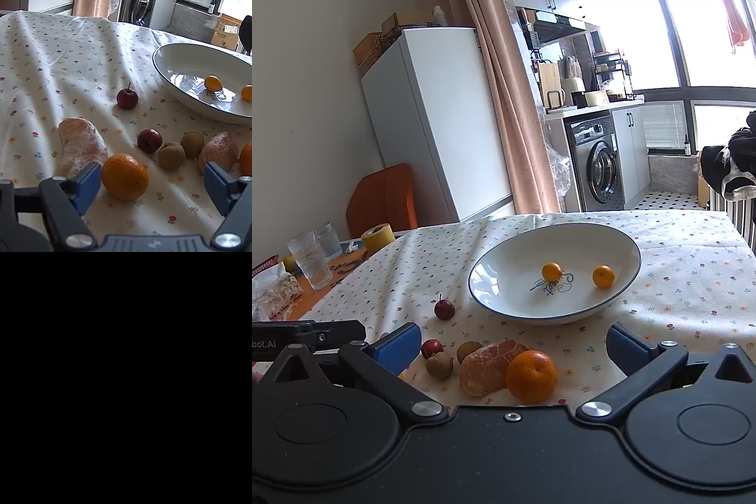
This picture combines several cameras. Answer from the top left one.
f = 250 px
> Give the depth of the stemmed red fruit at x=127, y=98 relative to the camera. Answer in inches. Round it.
12 in
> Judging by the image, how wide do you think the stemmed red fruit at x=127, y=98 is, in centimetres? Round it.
3 cm
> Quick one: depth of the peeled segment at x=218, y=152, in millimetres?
244 mm
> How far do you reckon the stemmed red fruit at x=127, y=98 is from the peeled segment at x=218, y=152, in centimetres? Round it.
12 cm
